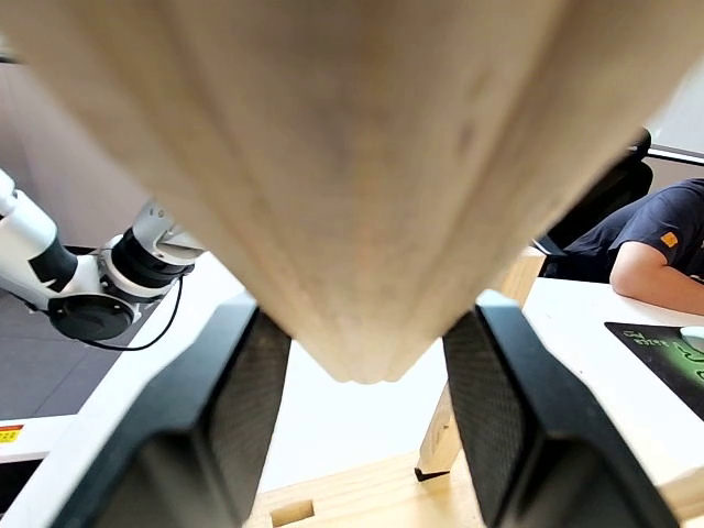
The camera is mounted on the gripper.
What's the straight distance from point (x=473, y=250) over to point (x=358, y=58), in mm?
38 mm
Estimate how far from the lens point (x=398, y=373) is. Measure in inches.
4.2 in
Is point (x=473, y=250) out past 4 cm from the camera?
yes
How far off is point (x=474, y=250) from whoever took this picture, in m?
0.062 m
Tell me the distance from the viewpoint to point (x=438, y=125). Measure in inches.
1.7 in
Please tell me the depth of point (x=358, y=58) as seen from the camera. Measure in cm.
3.7 cm
